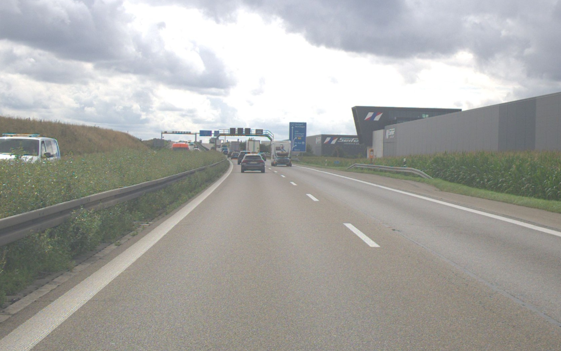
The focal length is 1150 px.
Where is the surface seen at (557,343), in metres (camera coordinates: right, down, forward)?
(2.27, 1.37, 9.42)

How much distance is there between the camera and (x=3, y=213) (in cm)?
1231

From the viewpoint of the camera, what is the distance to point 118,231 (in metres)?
20.0

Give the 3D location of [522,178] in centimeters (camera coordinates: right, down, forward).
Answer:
(1170, 12, 5547)

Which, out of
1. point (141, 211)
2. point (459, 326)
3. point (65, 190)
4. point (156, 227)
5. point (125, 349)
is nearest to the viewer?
point (125, 349)

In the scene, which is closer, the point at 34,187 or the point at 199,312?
the point at 199,312

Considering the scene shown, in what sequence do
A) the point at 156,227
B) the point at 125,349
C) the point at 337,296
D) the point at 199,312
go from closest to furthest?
the point at 125,349, the point at 199,312, the point at 337,296, the point at 156,227

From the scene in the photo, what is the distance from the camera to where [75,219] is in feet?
54.1

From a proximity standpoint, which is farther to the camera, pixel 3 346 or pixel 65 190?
pixel 65 190

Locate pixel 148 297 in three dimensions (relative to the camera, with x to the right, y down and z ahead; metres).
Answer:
(-1.40, 1.29, 12.16)

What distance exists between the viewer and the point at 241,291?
12746mm

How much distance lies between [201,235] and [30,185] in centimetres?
732

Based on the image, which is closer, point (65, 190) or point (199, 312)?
point (199, 312)

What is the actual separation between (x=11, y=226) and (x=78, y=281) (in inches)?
69.6

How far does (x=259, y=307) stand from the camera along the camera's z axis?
1135cm

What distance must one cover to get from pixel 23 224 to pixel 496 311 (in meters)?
5.35

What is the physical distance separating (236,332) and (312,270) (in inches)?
207

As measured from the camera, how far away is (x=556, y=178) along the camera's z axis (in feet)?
162

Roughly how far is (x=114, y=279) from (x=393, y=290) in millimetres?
3422

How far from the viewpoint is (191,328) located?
1009 cm

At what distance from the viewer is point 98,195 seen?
18.9 metres

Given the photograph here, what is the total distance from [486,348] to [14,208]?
657 centimetres

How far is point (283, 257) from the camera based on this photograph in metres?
16.9
